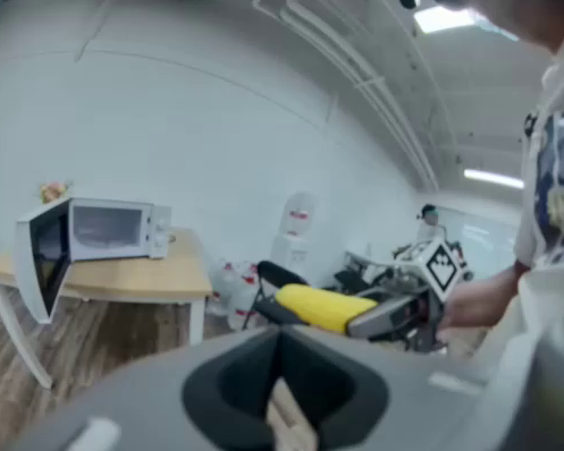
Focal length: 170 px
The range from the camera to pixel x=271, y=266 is 100.8 cm.
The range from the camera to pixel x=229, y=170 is 148.5 cm.
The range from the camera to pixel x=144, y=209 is 60.4 cm.
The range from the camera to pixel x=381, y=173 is 286.7 cm.
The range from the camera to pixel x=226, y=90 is 130.1 cm.
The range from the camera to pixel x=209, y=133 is 131.8 cm.
